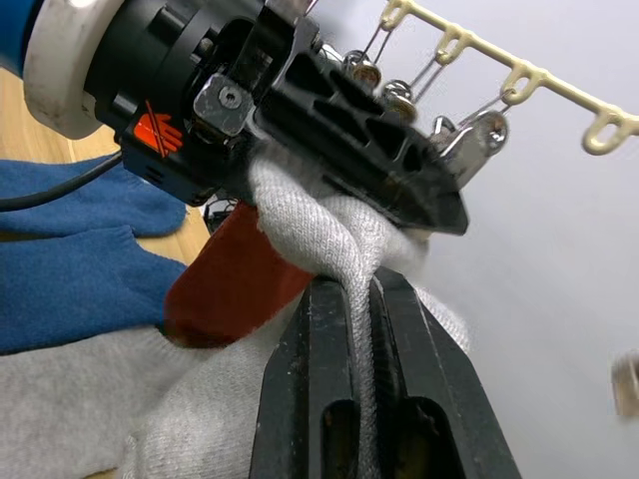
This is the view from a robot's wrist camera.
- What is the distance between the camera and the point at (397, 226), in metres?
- Approximately 0.116 metres.
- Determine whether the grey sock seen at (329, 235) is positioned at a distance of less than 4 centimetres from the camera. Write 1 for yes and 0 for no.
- 0
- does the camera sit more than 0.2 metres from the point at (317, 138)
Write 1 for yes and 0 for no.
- 0
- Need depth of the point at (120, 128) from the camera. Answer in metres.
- I'd say 0.116 metres.
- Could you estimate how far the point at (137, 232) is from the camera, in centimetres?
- 31.8 centimetres.
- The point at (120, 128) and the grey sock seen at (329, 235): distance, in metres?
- 0.075 metres or so.
